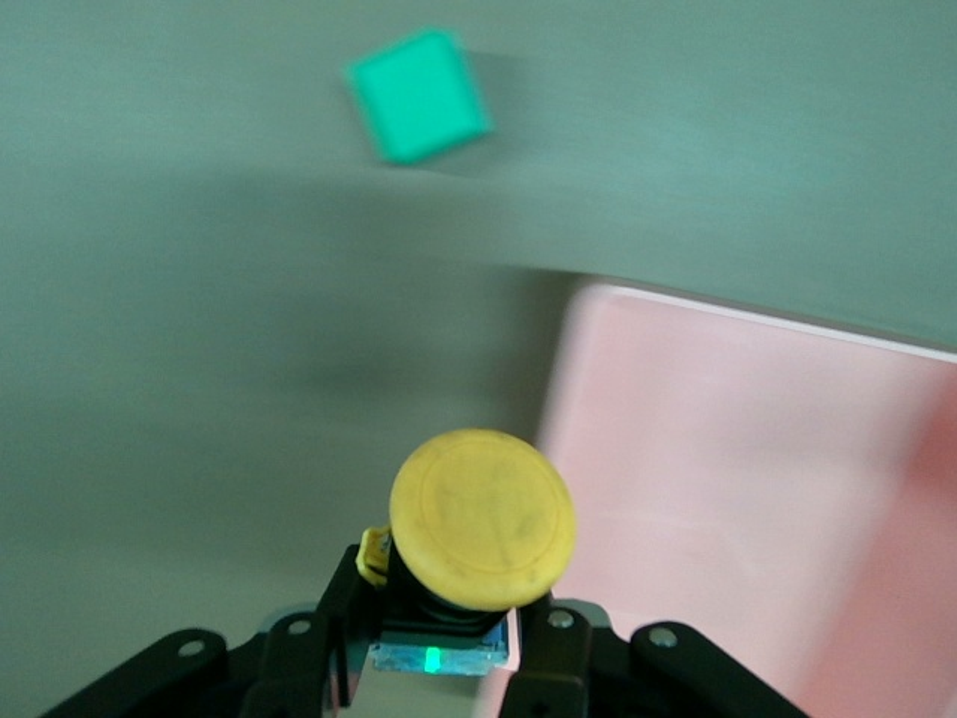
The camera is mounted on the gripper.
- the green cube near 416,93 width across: 5.3 cm
